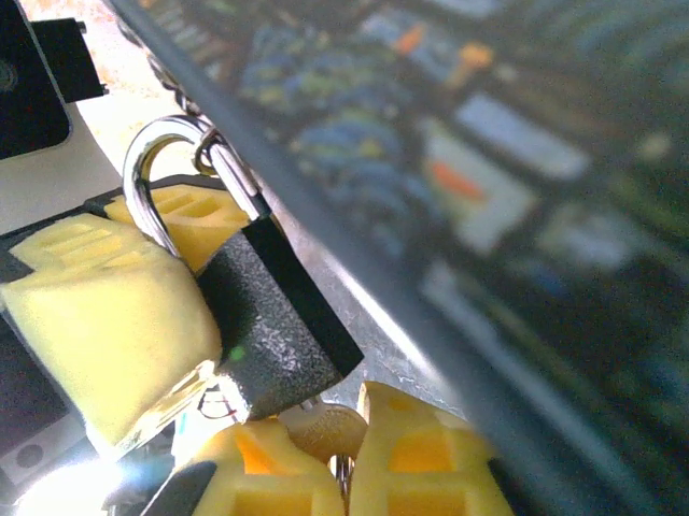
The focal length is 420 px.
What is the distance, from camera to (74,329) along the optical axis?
0.066 m

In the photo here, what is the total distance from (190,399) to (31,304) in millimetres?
32

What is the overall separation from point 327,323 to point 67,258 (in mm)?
53

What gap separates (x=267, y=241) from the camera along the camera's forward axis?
0.069 metres

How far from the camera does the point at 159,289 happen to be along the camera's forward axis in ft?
0.208

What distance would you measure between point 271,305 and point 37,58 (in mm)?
107

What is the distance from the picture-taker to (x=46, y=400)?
11.7 cm

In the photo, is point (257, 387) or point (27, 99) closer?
point (257, 387)

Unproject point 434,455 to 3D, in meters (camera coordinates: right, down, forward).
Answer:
(0.014, 0.034, 0.070)

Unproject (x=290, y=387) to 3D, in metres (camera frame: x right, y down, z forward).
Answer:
(-0.009, 0.021, 0.066)

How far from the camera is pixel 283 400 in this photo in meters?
0.067

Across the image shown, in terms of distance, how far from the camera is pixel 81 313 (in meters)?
0.065

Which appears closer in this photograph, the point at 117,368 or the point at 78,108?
the point at 117,368

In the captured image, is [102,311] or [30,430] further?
[30,430]

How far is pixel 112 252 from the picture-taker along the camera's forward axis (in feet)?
0.253

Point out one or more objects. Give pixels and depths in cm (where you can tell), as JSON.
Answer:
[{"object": "thin bright U-shaped shackle", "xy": [163, 162]}, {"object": "key", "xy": [320, 427], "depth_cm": 7.4}, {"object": "padlock", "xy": [275, 323], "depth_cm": 6.5}]

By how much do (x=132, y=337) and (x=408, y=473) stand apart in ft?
0.152

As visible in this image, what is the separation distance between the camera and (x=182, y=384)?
0.221 feet
